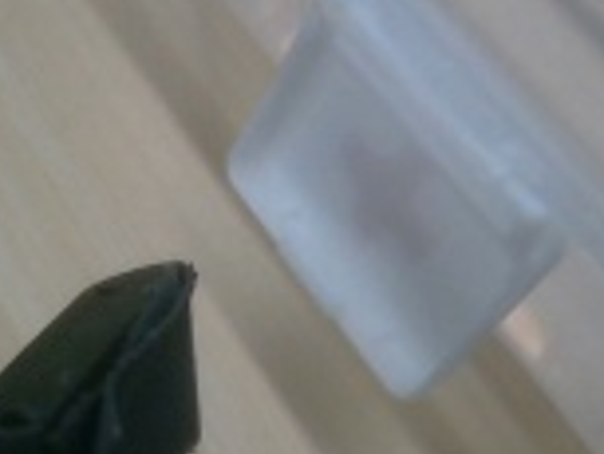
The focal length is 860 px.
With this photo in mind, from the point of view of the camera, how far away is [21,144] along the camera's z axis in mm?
260

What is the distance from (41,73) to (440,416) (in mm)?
157

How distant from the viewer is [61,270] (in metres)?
0.243

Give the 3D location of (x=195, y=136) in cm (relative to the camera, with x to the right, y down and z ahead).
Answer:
(-3.0, -2.6, 25.7)

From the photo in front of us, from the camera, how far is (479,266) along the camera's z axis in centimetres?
15.6

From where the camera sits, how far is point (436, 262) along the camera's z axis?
0.165 metres

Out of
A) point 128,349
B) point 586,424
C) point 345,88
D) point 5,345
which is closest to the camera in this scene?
point 128,349

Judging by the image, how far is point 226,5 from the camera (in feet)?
0.907

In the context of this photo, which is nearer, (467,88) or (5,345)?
(467,88)

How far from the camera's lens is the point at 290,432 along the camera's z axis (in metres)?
0.221

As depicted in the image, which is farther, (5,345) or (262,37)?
(262,37)

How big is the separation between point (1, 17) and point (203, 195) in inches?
3.57

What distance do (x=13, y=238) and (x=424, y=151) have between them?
0.456 ft

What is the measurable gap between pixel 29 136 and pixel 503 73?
0.141m

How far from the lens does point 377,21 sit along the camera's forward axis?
0.153 meters

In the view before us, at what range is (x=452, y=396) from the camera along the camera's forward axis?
22.1cm

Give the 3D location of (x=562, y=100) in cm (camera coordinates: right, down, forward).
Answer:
(7.9, -3.8, 25.3)

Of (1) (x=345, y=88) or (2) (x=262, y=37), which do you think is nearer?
(1) (x=345, y=88)

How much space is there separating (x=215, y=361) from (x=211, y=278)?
2.3 centimetres

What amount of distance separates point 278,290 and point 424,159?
3.51 inches

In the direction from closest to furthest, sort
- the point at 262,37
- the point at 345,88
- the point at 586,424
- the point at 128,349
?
the point at 128,349 < the point at 345,88 < the point at 586,424 < the point at 262,37

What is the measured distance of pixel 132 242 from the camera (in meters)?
0.245

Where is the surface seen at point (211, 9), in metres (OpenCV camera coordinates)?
(-0.027, -0.068, 0.276)
